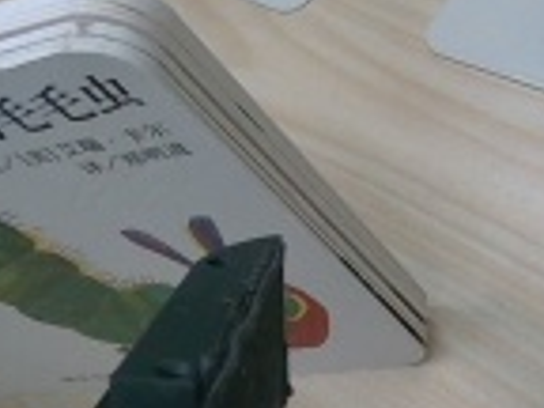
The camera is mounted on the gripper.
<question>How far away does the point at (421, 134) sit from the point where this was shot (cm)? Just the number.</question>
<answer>24.3</answer>
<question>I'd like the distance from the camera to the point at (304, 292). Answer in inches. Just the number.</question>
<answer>7.4</answer>
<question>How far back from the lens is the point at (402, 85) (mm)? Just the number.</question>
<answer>256</answer>
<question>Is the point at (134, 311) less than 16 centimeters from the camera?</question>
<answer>No.</answer>
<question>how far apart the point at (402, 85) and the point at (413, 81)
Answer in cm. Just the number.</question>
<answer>0.4</answer>
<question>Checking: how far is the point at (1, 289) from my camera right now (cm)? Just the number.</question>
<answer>20.6</answer>
